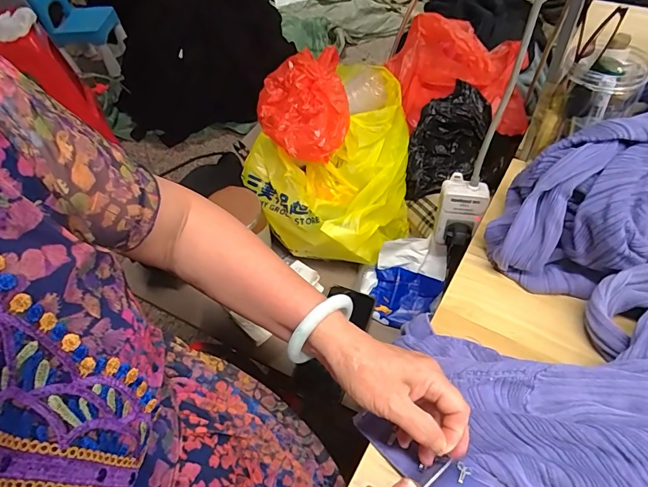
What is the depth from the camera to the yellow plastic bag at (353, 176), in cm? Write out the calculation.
Edges: (375, 68), (375, 263)
True size across the line of sight ≈ 32.2 cm
Size in the image = 263 − 68 = 195 px
Focal length ≈ 420 px
Distance from the camera = focal length × true size ÷ size in the image = 420 × 32.2 ÷ 195 = 69.4 cm
